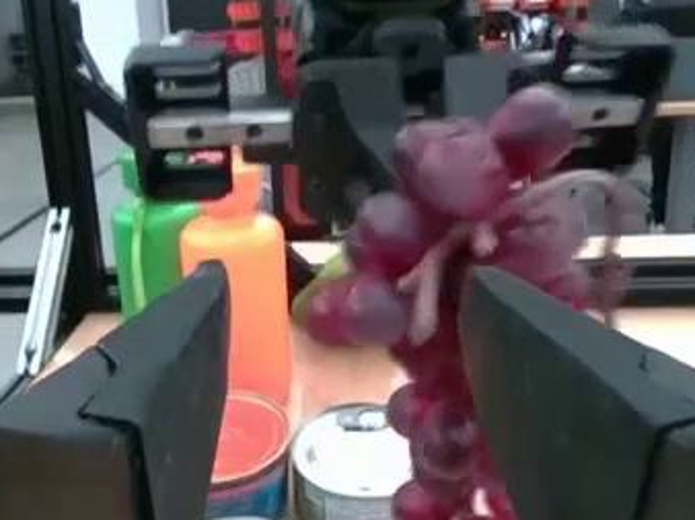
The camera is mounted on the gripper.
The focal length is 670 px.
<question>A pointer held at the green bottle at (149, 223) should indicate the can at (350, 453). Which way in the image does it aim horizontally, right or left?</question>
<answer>right</answer>
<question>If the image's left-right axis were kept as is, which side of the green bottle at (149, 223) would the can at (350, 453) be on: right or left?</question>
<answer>right</answer>
